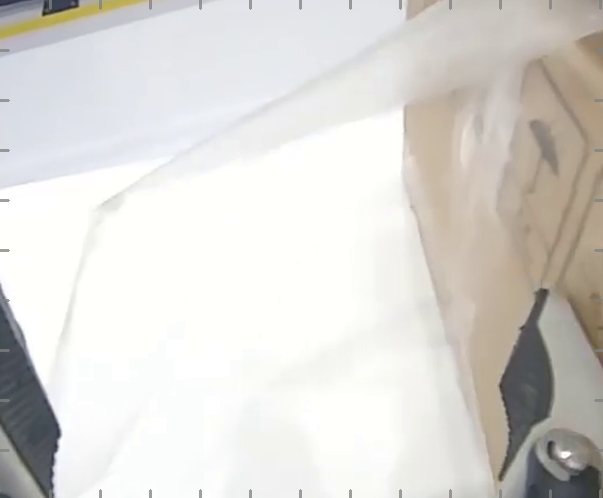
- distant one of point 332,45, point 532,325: Point 332,45.
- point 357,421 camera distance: 0.2 metres.
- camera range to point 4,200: 0.3 metres.
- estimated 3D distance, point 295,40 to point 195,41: 0.3 metres.
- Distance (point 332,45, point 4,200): 1.4 metres.
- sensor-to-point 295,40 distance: 1.6 metres.
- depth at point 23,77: 1.7 metres.
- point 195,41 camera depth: 1.7 metres.
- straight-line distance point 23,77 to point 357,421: 1.8 metres.
